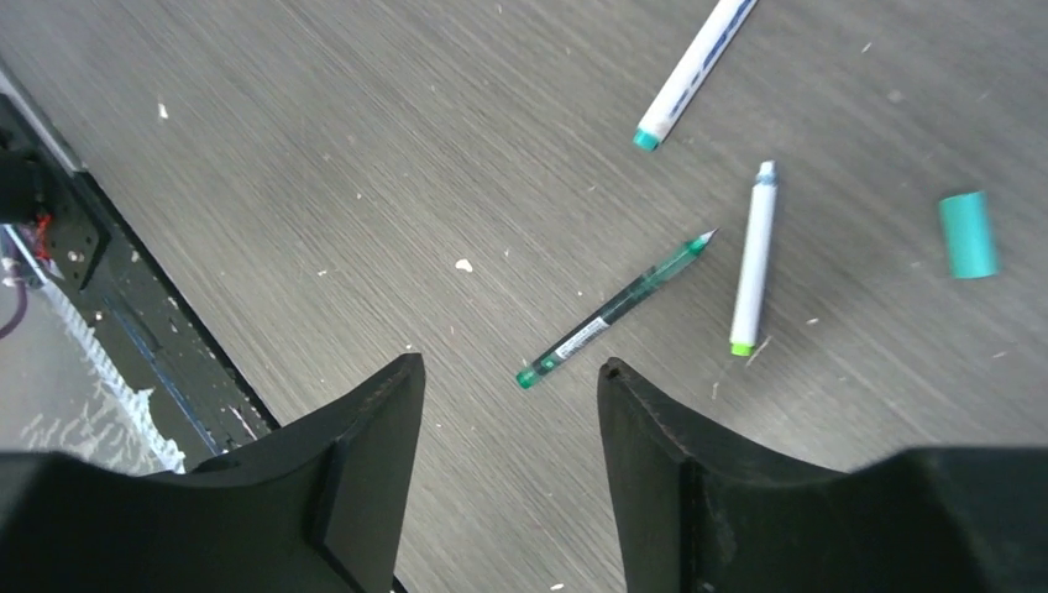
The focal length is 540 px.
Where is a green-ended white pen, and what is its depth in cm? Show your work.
Location: (752, 260)
Edge pixels: (741, 356), (768, 160)
Size in the image = sqrt((768 - 741)^2 + (356 - 160)^2) = 198 px
Real size: about 8.2 cm
Depth = focal length * real size / size in the image = 540 * 8.2 / 198 = 22.4 cm
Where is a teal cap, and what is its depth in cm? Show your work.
Location: (965, 235)
Edge pixels: (960, 193), (975, 279)
Size in the image = sqrt((975 - 960)^2 + (279 - 193)^2) = 87 px
Real size: about 3.1 cm
Depth = focal length * real size / size in the image = 540 * 3.1 / 87 = 19.2 cm
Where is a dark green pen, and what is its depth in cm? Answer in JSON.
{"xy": [616, 311], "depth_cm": 25.0}
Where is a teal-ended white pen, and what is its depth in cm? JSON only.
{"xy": [692, 68], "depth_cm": 22.4}
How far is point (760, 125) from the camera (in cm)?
22.1
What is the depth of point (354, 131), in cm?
31.4
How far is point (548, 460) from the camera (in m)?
0.286
